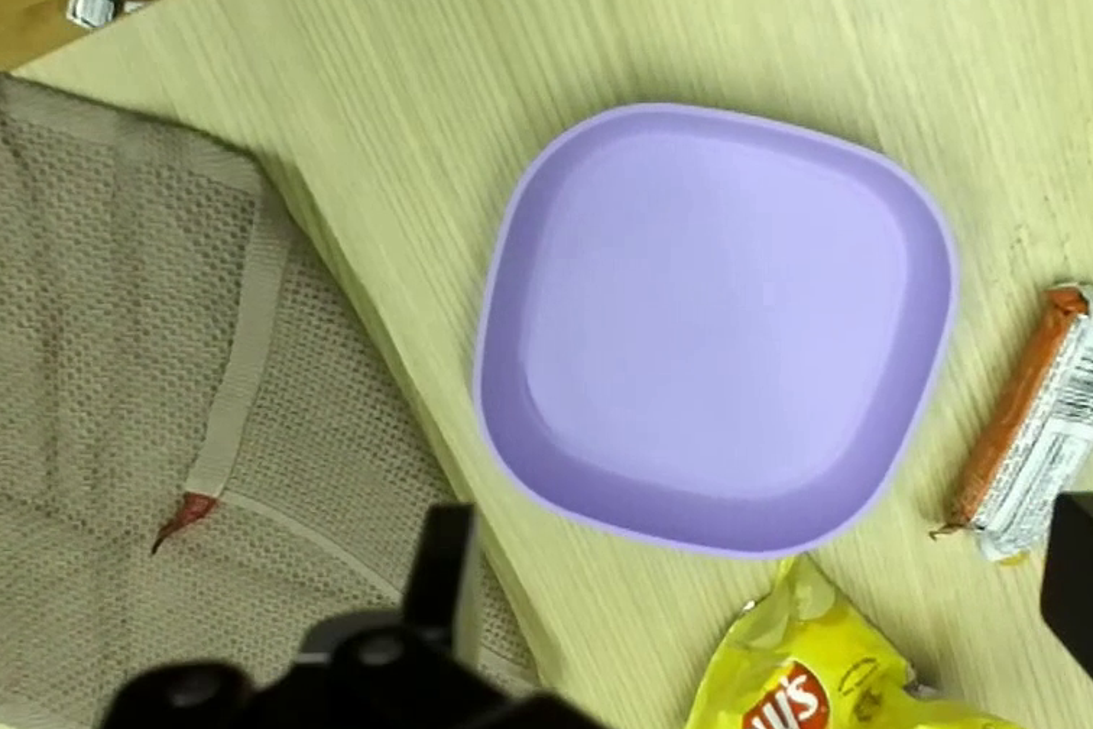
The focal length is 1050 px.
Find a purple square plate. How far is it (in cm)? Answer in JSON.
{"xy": [713, 317], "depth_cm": 45.3}
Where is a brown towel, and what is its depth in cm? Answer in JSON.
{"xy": [80, 391], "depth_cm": 49.3}
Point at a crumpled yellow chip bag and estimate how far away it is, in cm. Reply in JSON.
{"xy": [817, 686], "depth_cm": 47.2}
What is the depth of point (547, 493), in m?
0.464
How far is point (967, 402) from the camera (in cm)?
45.9
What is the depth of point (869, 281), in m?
0.440
